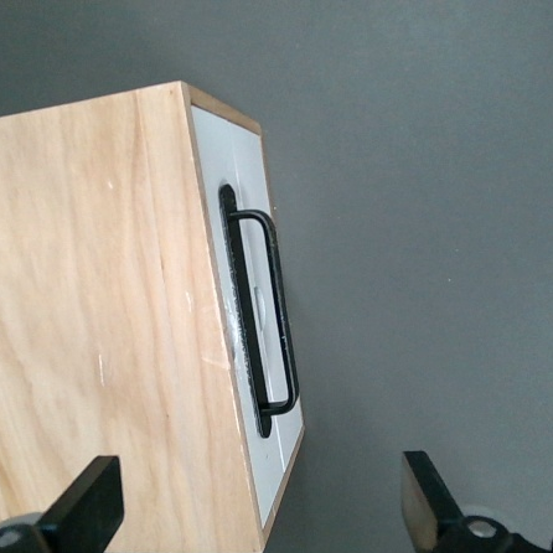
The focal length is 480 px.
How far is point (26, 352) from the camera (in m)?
0.362
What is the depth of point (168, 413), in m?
0.353
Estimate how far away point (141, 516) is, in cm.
37.9
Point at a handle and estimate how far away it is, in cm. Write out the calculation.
Location: (267, 409)
Edges: (247, 210), (280, 414)
Apparent size = √((280 - 247)² + (414 - 210)²) = 207 px
Actual size ≈ 16.4 cm
Distance = focal length × actual size / apparent size = 480 × 16.4 / 207 = 38.0 cm
